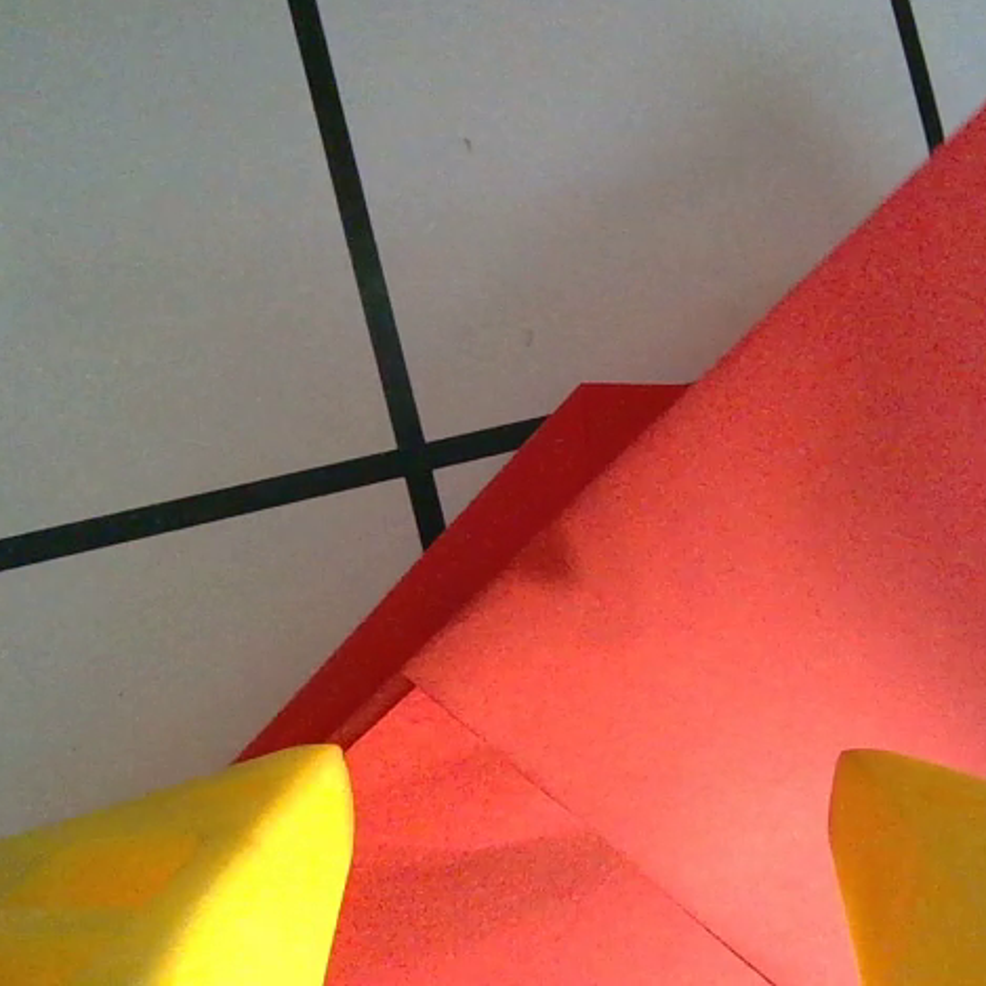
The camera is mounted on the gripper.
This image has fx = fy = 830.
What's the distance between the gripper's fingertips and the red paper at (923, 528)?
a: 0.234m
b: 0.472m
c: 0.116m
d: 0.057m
d: 0.057m
